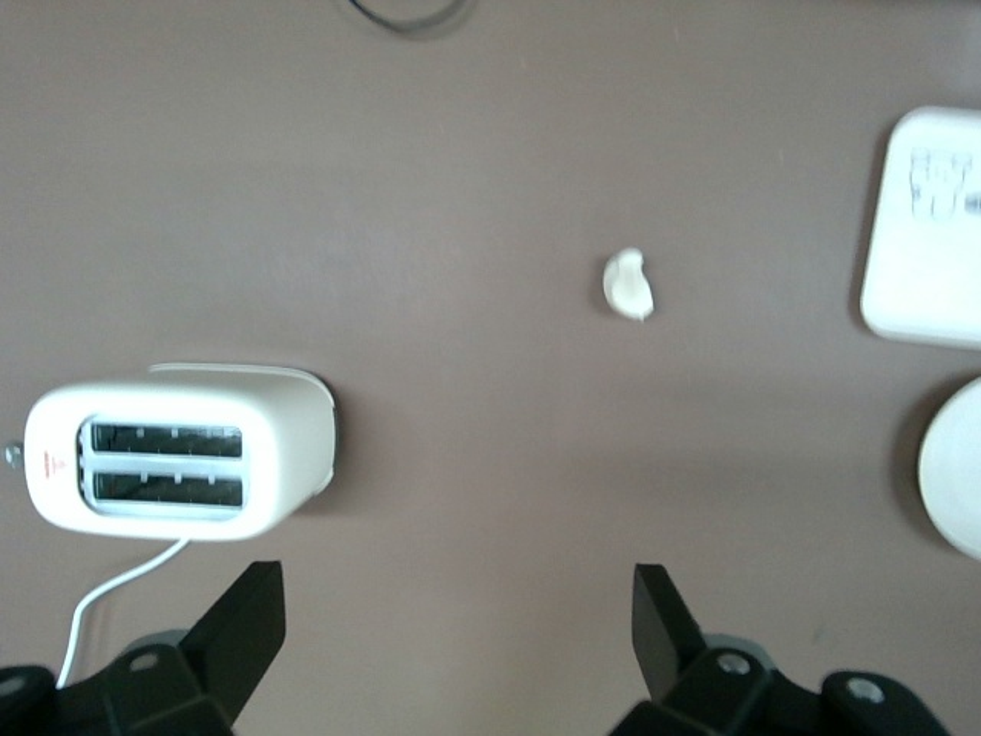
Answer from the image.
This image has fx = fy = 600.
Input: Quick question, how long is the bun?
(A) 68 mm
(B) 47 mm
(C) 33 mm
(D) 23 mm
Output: A
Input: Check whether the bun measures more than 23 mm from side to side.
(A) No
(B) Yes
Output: B
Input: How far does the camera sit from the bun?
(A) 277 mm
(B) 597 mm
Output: B
